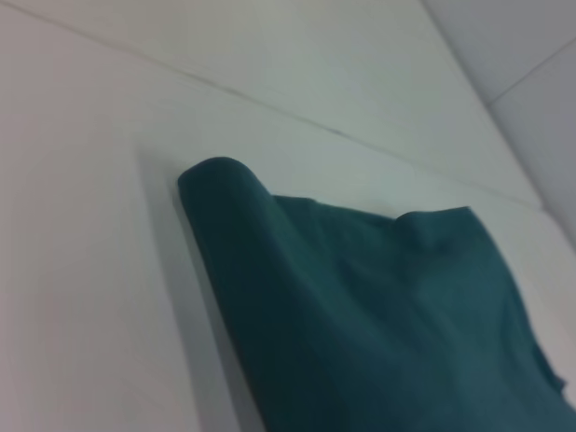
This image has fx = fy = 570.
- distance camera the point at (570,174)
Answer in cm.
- 77.7 centimeters
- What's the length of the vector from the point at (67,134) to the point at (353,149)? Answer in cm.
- 24.9 centimeters
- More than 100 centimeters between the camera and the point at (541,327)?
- no
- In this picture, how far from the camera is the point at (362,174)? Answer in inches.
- 17.3 inches
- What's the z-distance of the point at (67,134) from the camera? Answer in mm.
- 257 millimeters
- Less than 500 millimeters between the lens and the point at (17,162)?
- yes
